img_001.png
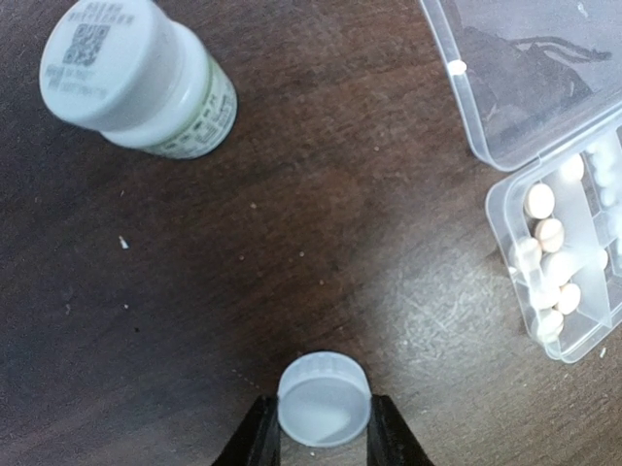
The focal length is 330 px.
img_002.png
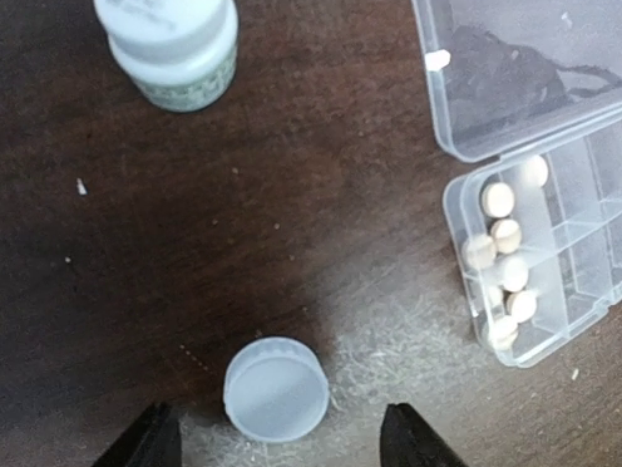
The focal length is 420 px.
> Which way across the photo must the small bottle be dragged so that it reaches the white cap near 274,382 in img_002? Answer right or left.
Right.
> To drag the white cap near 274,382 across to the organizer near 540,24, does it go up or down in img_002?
Up.
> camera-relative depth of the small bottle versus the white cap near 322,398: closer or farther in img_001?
Closer.
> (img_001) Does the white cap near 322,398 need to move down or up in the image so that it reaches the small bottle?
Up.
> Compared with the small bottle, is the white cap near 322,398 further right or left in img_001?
Right.
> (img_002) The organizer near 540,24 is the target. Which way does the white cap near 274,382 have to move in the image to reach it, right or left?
Right.
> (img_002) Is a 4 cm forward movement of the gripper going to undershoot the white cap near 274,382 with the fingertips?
No.
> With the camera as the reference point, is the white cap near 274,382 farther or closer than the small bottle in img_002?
Farther.
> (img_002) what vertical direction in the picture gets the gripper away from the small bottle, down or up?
Down.
